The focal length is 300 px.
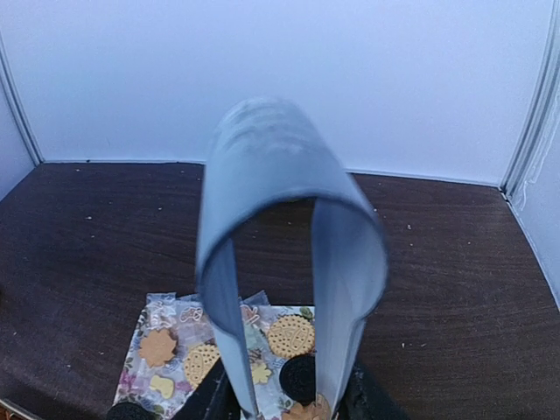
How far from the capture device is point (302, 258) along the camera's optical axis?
1.225 feet

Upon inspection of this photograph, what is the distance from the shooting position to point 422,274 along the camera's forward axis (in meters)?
0.34

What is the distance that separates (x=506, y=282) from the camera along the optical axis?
12.62 inches

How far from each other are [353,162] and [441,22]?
0.984ft

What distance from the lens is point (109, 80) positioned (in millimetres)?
487

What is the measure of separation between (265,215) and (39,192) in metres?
0.53

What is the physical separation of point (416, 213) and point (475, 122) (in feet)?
0.71

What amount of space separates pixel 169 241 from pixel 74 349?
0.20 m

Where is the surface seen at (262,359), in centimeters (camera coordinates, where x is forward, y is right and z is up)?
(26.2, -2.1, -14.6)

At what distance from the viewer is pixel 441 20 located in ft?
1.16

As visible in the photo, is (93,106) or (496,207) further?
(93,106)

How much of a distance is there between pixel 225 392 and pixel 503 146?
0.62 meters

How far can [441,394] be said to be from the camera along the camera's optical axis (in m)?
0.23

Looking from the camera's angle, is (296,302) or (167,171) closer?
(296,302)

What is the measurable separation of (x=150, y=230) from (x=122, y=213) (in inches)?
3.17

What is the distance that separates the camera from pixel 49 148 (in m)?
0.62

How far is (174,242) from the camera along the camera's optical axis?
398 millimetres

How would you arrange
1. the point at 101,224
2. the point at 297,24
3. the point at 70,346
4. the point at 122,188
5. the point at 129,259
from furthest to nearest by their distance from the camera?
1. the point at 122,188
2. the point at 101,224
3. the point at 297,24
4. the point at 129,259
5. the point at 70,346

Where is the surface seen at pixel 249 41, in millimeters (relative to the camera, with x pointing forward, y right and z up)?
(424, -56, 267)

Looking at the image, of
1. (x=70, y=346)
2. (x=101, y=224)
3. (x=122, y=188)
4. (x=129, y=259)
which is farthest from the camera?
(x=122, y=188)

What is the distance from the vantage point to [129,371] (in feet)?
0.79

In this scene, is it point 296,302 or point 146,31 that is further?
point 146,31

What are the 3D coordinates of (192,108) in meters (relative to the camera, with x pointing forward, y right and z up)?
(0.513, -0.169, 0.184)
